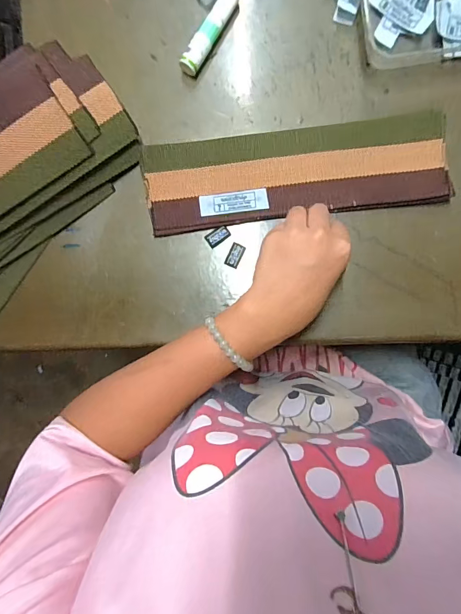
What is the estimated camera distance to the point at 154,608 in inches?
6.87

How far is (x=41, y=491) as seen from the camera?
0.854 feet

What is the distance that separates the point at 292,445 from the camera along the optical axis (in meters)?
0.265

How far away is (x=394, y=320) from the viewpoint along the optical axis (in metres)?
0.369

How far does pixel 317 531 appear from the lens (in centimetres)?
20.6

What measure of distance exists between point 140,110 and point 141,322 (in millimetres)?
207

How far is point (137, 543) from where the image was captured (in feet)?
0.676

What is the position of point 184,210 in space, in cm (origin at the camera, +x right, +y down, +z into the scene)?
(-4.5, -9.3, 37.2)

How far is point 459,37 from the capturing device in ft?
1.166

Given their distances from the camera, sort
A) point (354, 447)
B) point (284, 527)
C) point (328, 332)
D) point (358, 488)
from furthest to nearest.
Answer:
point (328, 332), point (354, 447), point (358, 488), point (284, 527)

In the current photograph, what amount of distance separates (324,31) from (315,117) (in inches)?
3.32

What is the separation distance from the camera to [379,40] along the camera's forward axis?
36.7 centimetres

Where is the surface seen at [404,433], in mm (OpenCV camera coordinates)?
(133, 97, 285)

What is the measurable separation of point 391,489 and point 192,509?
4.83 inches

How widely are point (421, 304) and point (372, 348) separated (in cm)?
13.2

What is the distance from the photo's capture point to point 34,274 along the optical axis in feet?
1.284

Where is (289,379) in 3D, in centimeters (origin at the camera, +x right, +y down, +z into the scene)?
(7.1, 8.7, 45.0)

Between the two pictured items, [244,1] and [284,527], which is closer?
[284,527]

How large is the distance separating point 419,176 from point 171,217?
238mm

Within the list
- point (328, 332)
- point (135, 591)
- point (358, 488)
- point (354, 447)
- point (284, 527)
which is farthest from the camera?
point (328, 332)

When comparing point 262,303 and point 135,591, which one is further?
point 262,303

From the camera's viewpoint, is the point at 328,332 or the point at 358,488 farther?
the point at 328,332

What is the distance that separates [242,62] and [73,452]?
1.258 feet
